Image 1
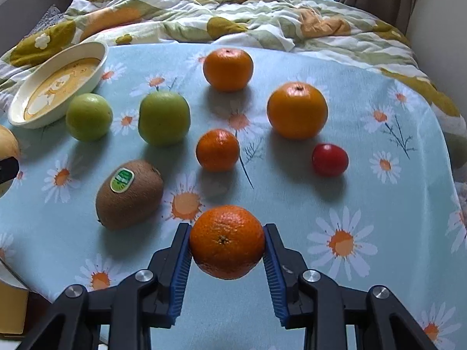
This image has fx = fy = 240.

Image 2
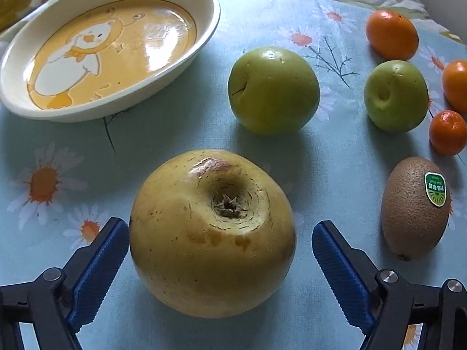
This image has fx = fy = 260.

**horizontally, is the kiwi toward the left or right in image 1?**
left

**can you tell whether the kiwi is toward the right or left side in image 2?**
right

